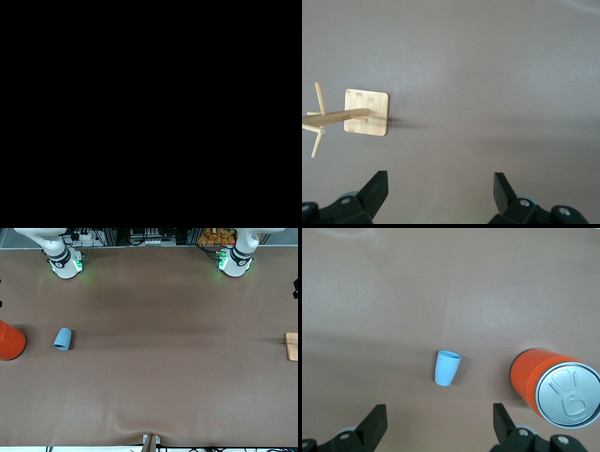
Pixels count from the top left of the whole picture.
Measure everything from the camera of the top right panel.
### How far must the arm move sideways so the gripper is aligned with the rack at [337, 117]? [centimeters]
30 cm left

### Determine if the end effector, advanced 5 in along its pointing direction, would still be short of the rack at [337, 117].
yep

